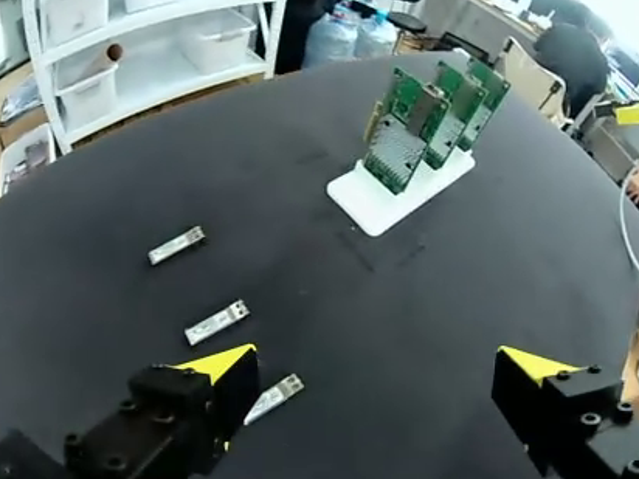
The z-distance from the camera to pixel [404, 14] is 194.8 cm.
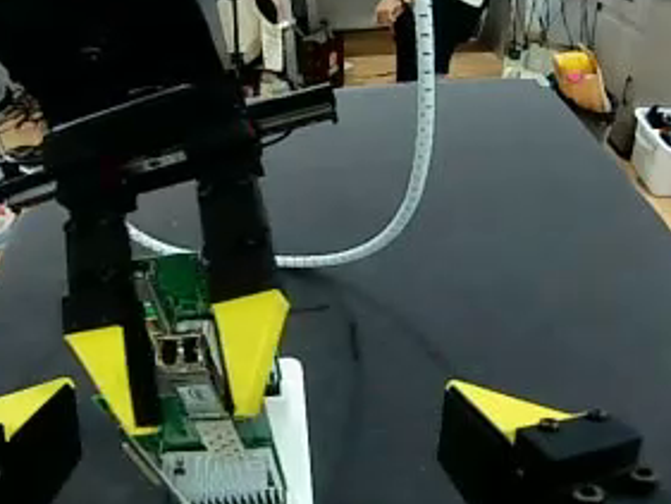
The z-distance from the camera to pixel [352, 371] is 35.2 cm.
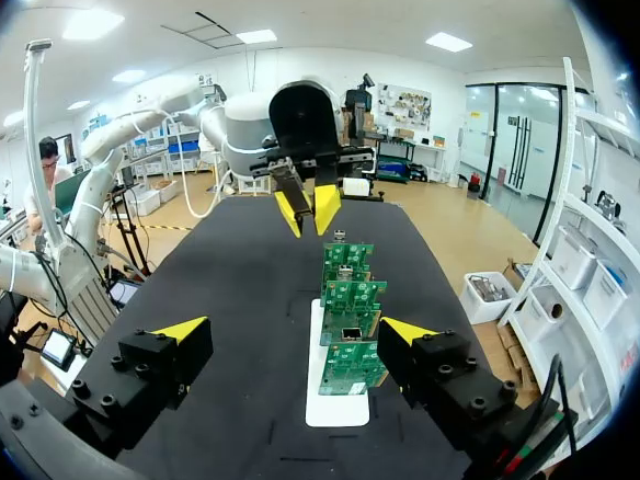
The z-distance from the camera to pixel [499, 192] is 306.9 cm.
